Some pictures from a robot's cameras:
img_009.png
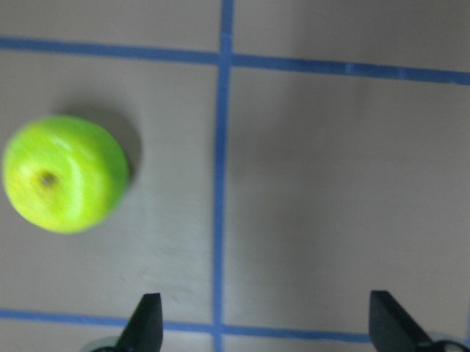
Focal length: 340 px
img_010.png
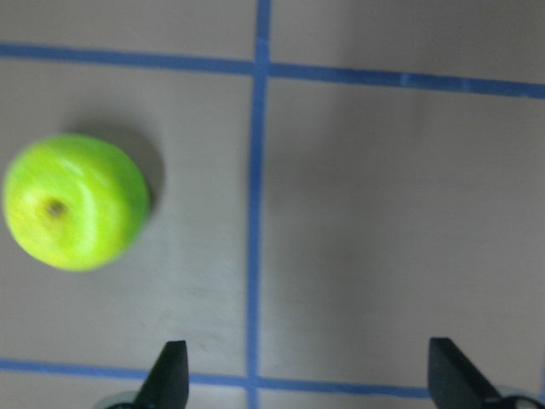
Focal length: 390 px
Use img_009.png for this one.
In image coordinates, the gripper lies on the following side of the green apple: right.
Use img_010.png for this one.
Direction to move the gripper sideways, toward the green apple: left.
